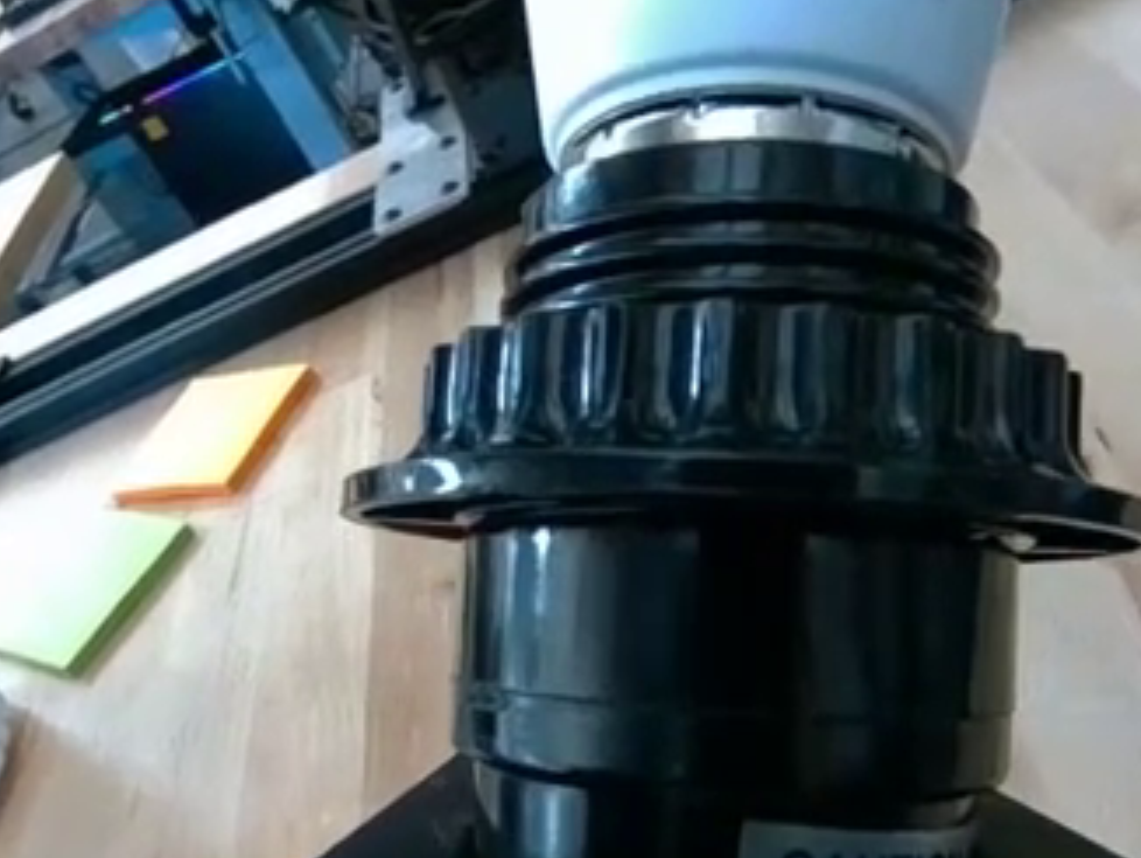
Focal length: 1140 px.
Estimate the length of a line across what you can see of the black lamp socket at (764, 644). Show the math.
Actual size ≈ 5.0 cm
Edge pixels: (356, 479), (1005, 741)
Apparent size = √((1005 - 356)² + (741 - 479)²) = 700 px
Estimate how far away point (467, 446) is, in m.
0.079
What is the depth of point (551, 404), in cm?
7.5
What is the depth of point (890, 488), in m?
0.069
